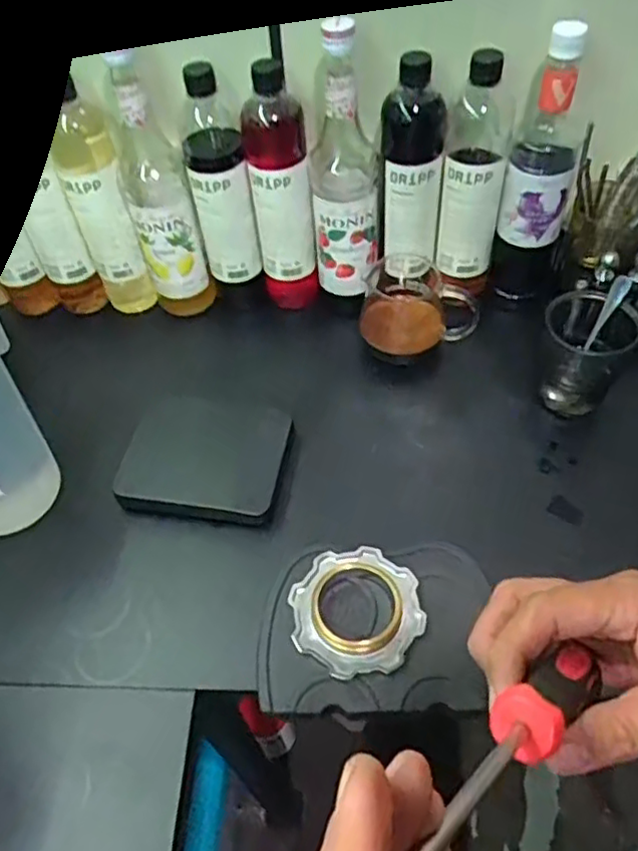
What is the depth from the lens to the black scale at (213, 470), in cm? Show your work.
Opposite edges: (125, 450), (282, 469)
Actual size across the line of sight ~ 15.7 cm
Size in pixels = sqrt((282 - 125)**2 + (469 - 450)**2) = 158 px
Focal length ~ 660 px
Distance from the camera = focal length * actual size / size in pixels = 660 * 15.7 / 158 = 65.6 cm
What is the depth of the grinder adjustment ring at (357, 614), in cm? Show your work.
Opposite edges: (292, 613), (426, 614)
Actual size across the line of sight ~ 11.5 cm
Size in pixels = sqrt((426 - 292)**2 + (614 - 613)**2) = 134 px
Distance from the camera = focal length * actual size / size in pixels = 660 * 11.5 / 134 = 56.6 cm
